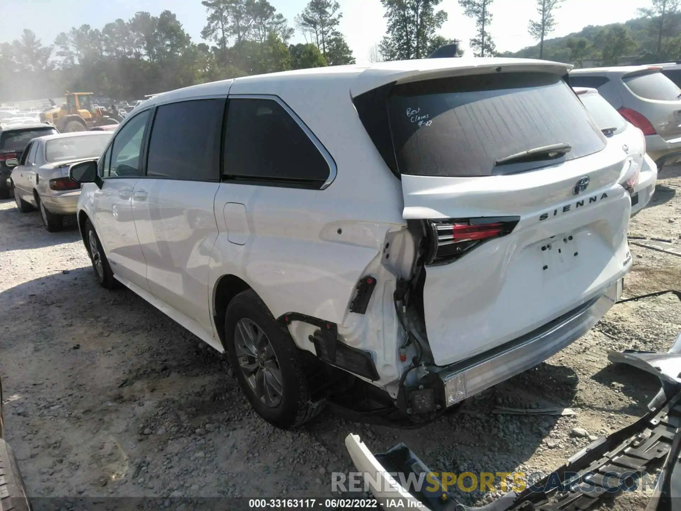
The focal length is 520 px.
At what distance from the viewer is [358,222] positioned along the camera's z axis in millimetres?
2221

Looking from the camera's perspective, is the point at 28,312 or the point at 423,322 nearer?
the point at 423,322

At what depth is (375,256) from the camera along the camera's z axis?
2.14 m

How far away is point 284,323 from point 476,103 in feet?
4.67

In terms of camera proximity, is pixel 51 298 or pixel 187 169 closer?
pixel 187 169

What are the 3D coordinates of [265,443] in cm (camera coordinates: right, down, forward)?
(-43, 108, 298)

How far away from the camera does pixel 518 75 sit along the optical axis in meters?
2.70

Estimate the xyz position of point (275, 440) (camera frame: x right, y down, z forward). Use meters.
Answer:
(-0.38, 1.07, 3.00)

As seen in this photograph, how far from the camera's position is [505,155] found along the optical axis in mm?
2369

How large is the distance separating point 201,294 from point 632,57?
163 feet

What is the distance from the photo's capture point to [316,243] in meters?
2.42

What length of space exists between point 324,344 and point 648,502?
1.36 metres

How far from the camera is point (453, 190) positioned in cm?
213

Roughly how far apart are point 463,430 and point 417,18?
38.0 meters

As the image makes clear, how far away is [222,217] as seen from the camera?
2.98m

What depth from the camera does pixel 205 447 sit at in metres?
2.98

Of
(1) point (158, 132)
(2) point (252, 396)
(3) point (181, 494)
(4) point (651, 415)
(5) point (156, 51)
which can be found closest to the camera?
(4) point (651, 415)

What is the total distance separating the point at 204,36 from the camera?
66.5m

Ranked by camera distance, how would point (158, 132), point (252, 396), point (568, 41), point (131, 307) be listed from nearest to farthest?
1. point (252, 396)
2. point (158, 132)
3. point (131, 307)
4. point (568, 41)

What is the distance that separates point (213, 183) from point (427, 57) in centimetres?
154

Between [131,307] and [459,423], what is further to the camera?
[131,307]

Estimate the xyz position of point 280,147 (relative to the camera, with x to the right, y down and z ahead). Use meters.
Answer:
(-0.31, -0.57, 2.72)

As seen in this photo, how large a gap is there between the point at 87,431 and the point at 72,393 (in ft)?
1.89
